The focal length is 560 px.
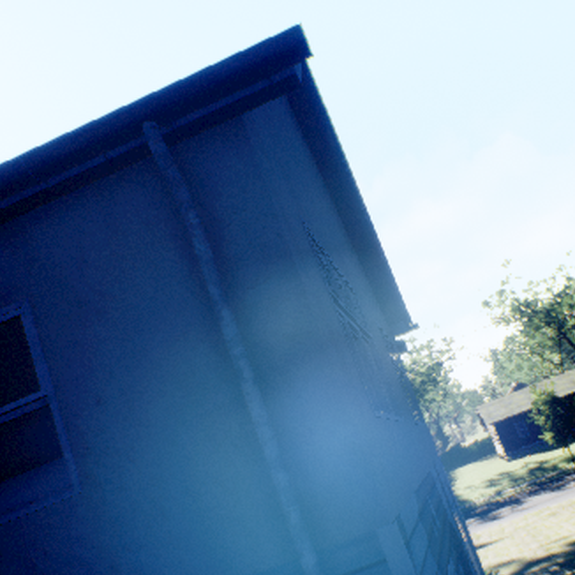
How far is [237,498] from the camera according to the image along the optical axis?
3.93 metres

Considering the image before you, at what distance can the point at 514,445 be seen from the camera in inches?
2089

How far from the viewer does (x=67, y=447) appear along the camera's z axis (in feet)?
14.4

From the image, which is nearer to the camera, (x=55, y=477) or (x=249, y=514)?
(x=249, y=514)

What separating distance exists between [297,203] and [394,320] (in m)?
8.74

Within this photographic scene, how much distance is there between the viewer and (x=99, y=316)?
4.60 meters

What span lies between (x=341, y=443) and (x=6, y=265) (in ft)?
10.1

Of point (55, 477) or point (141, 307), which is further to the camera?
point (55, 477)

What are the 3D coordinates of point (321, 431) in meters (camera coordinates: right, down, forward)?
(0.25, 1.01, 3.88)

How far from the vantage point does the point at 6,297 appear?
4888mm

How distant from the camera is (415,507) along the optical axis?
16.6ft

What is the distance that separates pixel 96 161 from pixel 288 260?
168 centimetres

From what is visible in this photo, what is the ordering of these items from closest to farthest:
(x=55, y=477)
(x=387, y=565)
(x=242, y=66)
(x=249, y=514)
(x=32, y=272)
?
(x=387, y=565) → (x=249, y=514) → (x=242, y=66) → (x=32, y=272) → (x=55, y=477)

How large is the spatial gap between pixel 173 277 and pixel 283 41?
6.04 feet

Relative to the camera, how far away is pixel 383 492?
3768 millimetres

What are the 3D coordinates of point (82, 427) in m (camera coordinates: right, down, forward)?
(-1.52, 1.08, 4.42)

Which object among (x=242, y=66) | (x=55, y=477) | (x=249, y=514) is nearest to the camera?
(x=249, y=514)

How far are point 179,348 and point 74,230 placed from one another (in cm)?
132

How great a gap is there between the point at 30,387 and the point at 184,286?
11662mm

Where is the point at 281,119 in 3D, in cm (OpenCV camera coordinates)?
(-3, -223, 815)

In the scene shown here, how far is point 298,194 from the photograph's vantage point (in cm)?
639

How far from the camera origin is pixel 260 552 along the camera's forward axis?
12.4ft
